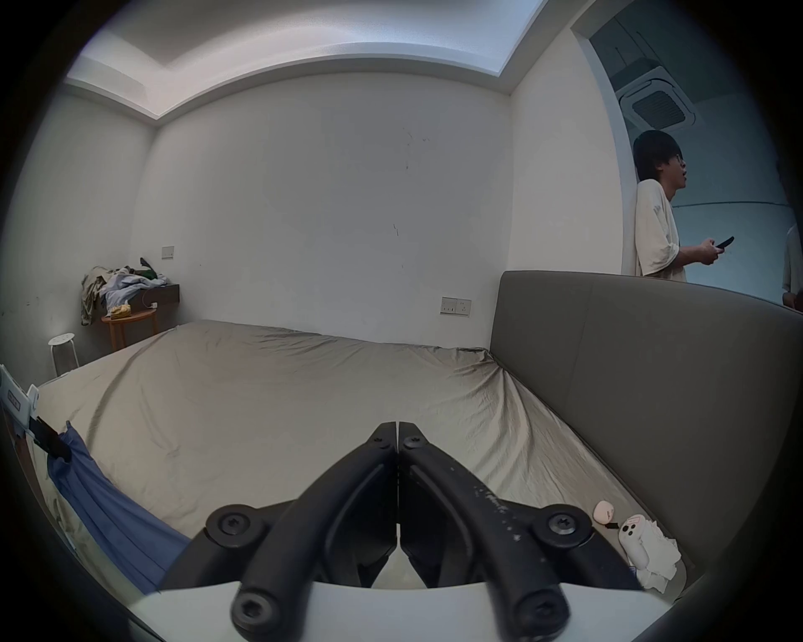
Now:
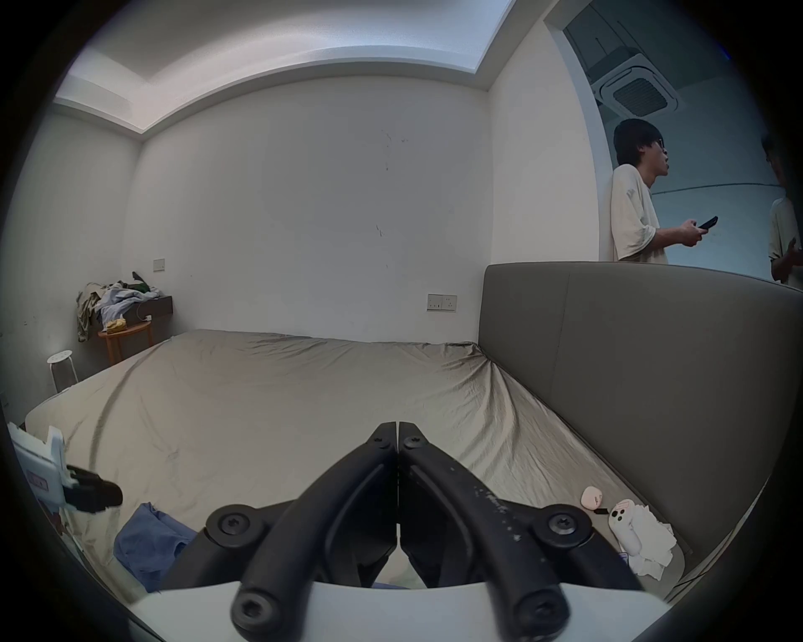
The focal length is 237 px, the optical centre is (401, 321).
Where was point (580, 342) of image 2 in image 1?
[599, 356]
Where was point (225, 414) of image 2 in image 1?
[230, 411]
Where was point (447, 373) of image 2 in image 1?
[459, 379]
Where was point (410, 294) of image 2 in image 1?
[424, 296]
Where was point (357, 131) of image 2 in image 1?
[378, 127]
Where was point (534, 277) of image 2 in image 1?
[554, 286]
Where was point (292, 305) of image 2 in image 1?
[302, 301]
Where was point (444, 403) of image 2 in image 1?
[458, 411]
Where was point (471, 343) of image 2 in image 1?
[482, 349]
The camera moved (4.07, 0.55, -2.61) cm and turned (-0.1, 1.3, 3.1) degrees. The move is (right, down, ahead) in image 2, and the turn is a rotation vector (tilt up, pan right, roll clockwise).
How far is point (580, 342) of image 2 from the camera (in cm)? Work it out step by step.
Match in image 1: (599, 356)
Lens distortion: too large to triangulate
Depth: about 55.2 cm
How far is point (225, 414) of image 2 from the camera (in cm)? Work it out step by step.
Match in image 1: (230, 411)
Lens distortion: too large to triangulate
Depth: about 54.5 cm
